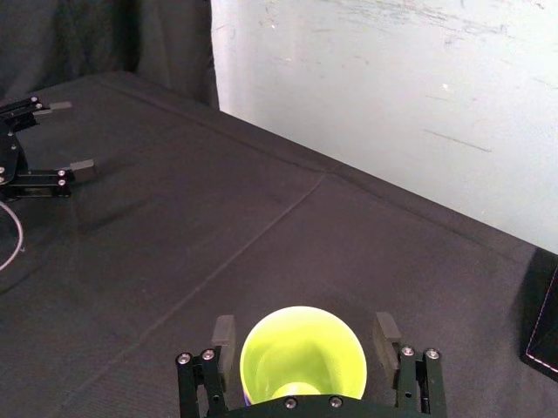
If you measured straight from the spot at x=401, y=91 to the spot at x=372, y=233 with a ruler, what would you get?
about 39.1 cm
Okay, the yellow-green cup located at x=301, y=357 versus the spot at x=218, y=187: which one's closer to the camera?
the yellow-green cup located at x=301, y=357
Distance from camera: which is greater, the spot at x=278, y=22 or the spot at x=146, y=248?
the spot at x=278, y=22
